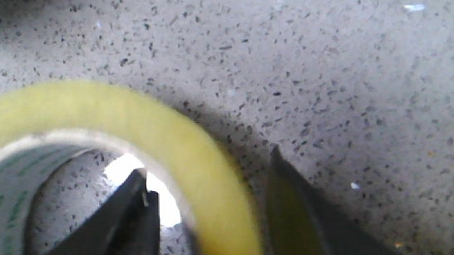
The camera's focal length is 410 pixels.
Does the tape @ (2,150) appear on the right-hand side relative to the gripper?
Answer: nope
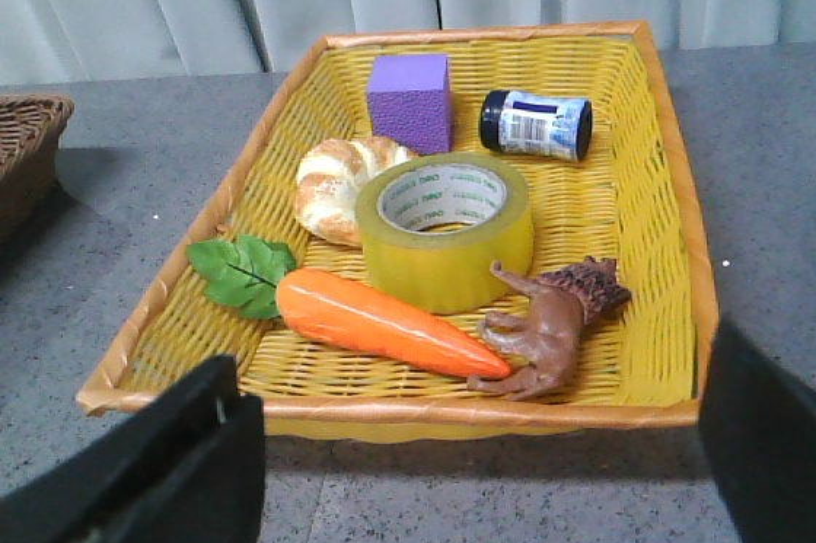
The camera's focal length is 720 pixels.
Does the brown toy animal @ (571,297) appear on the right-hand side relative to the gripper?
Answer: yep
